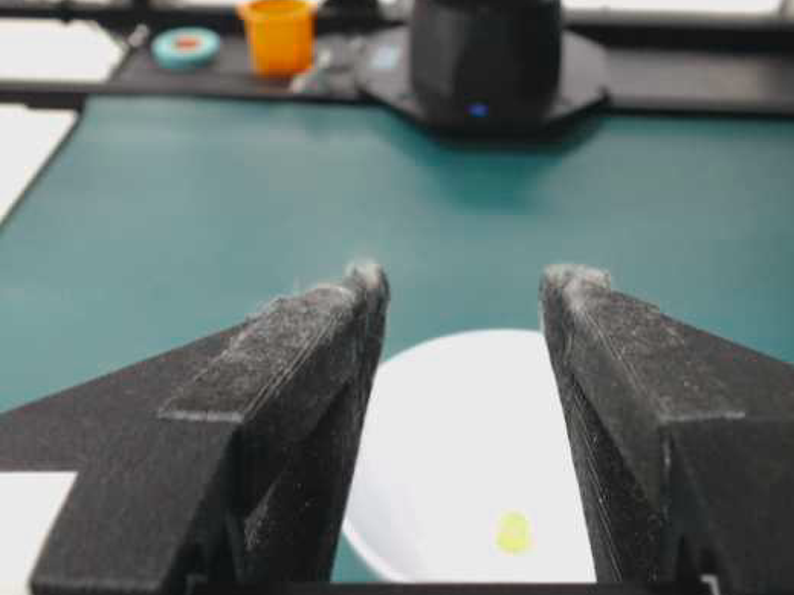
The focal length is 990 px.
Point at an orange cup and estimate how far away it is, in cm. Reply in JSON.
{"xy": [277, 19], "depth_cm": 77.5}
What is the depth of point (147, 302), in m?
0.574
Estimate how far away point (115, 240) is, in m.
0.624
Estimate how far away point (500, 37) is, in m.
0.710
